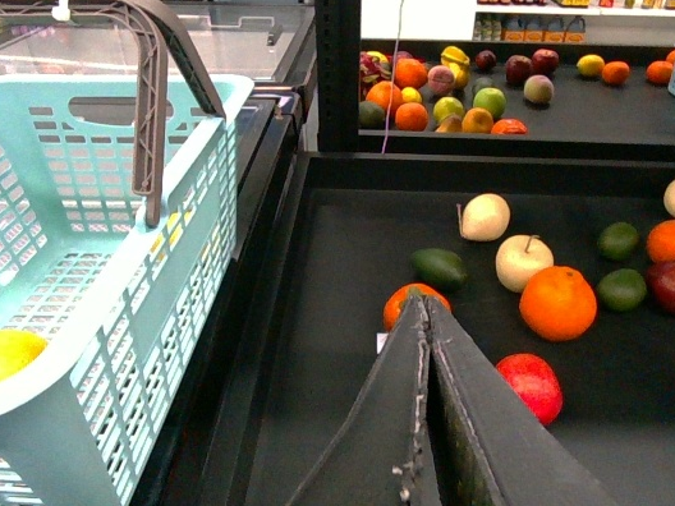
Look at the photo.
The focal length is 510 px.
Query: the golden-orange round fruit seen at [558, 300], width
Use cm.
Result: 9.4 centimetres
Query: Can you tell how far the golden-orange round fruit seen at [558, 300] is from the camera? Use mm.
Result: 651 millimetres
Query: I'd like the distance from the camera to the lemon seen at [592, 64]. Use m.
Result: 1.636 metres
